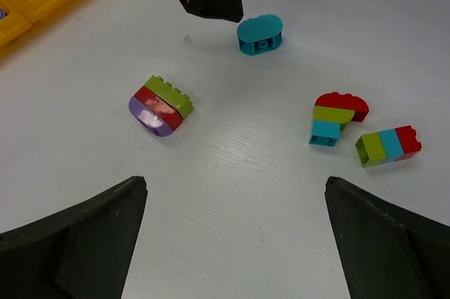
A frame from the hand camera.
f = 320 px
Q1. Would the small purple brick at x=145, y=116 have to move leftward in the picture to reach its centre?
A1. No

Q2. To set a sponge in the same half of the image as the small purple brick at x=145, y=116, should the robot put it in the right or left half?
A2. Left

